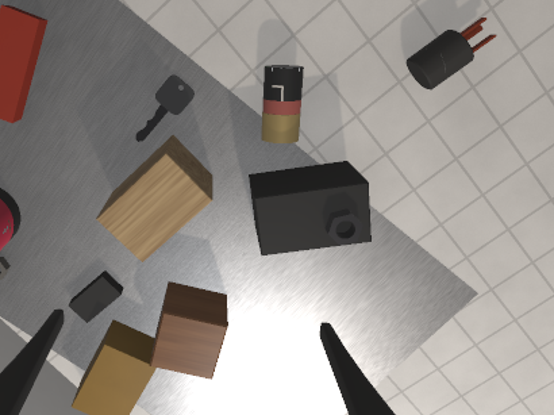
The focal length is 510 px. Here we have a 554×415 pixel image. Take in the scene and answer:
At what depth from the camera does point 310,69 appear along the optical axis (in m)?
0.362

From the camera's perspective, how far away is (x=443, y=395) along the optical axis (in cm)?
46.9

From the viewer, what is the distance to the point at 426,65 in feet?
1.130

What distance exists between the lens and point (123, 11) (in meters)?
0.333

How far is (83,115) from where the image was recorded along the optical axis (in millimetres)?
352

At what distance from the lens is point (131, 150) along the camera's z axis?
1.196 ft

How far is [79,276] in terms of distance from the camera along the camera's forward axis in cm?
39.2

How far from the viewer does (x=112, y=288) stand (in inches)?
15.23
